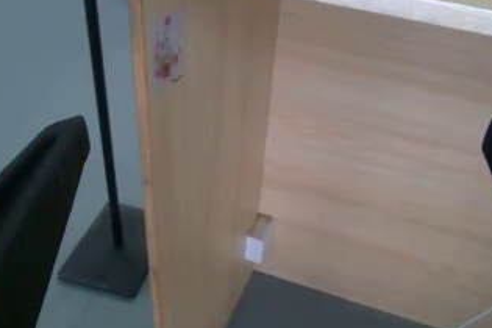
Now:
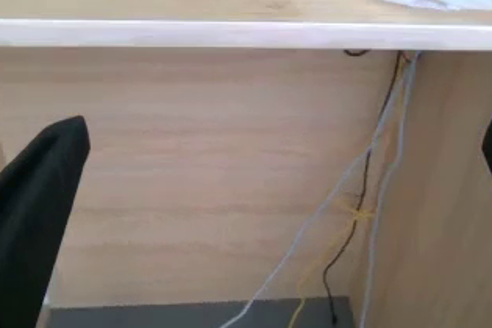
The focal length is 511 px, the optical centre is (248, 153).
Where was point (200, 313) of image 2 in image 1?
[393, 323]
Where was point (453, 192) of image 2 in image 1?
out of view
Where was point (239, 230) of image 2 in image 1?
[459, 256]
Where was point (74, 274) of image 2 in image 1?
[282, 245]
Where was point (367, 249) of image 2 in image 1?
out of view
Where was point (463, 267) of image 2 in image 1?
out of view
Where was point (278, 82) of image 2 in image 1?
out of view
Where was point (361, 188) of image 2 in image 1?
out of view
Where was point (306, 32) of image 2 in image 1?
out of view
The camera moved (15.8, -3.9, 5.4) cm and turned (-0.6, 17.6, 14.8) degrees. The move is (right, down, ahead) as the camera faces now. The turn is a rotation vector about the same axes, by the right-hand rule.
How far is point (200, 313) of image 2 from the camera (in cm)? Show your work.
Match in image 1: (393, 323)
Lens distortion: small
Without the rotation = (393, 323) rotated by (0.6, -17.6, -14.8) degrees = (269, 288)
Shift in x = 269 - 200 = 69 px
Pixels from centre = 269 - 248 = 21 px
Depth = (focal length * move right - pixels from centre * move ahead) / shift = (511 * 15.8 - 21 * 5.4) / 69 = (8073.8 - 113.4) / 69 = 7960.4 / 69 = 115.4 cm
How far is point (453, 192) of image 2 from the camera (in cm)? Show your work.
Match in image 1: out of view, so can't triangulate
Depth ≈ 76.5 cm
